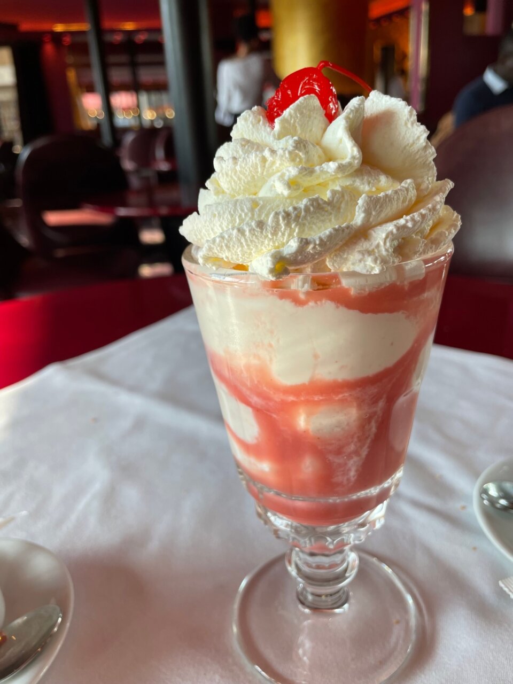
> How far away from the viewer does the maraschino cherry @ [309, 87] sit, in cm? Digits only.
26
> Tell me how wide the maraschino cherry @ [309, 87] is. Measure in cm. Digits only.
2
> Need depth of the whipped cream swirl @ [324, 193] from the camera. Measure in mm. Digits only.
238
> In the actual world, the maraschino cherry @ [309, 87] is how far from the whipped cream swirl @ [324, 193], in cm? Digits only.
5
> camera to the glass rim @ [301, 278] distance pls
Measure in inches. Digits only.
8
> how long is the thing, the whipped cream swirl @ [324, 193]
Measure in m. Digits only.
0.09
